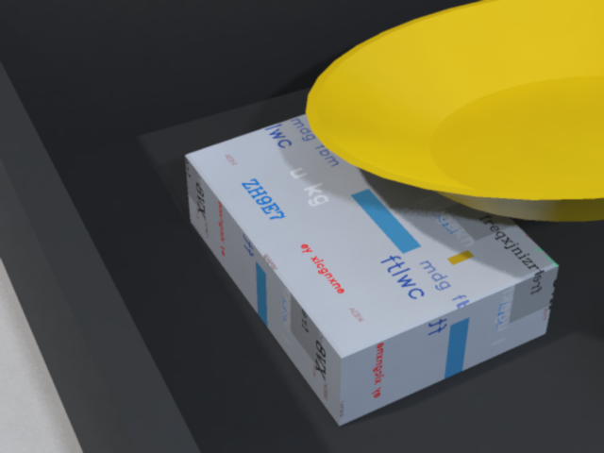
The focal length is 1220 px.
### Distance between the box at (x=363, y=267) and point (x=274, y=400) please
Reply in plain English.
That's roughly 4.4 centimetres.

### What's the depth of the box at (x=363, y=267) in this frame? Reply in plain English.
Its depth is about 33.3 centimetres.

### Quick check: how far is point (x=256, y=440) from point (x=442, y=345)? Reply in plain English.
Looks like 5.6 centimetres.

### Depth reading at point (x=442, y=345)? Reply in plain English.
About 33.0 centimetres.

